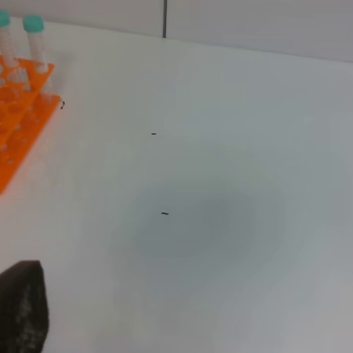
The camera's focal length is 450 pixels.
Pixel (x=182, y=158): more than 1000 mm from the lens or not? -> no
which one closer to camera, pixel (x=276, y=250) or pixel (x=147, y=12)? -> pixel (x=276, y=250)
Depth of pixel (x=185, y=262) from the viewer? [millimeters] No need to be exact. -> roughly 440 mm
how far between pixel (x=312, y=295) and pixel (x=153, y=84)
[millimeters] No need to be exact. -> roughly 357 mm
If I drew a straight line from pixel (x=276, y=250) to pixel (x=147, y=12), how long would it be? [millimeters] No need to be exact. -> roughly 425 mm
